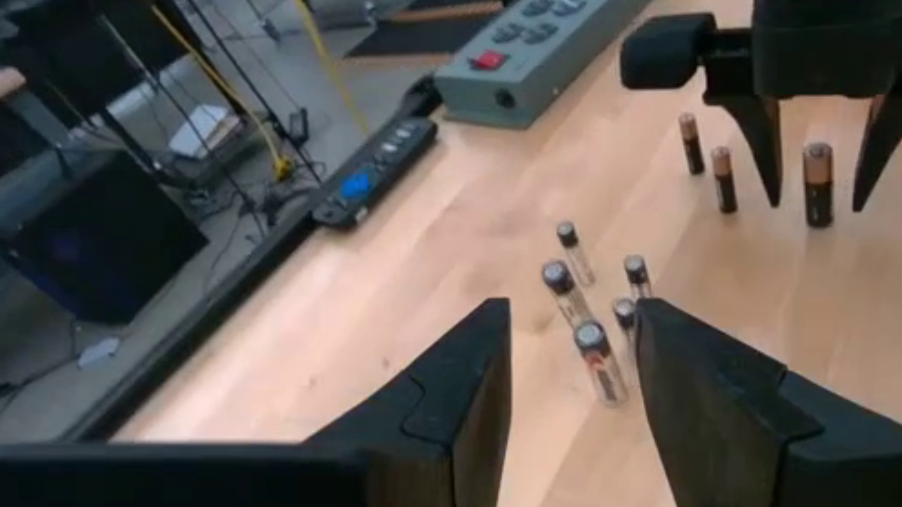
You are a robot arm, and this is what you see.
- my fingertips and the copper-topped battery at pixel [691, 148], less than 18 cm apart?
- no
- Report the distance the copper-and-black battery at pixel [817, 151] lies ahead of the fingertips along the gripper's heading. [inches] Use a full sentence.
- Depth-wise, along the approach, the copper-and-black battery at pixel [817, 151] lies in front of the fingers by 7.9 in.
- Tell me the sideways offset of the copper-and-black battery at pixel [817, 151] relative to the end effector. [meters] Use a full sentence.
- The lateral shift required before the jaws line up with the copper-and-black battery at pixel [817, 151] is 0.143 m right.
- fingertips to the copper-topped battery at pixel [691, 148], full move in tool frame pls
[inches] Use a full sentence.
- Move the gripper 4.0 in right, 1.1 in down and 11.2 in forward.
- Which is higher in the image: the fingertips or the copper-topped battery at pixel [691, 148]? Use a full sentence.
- In the image, the copper-topped battery at pixel [691, 148] appears higher than the fingertips.
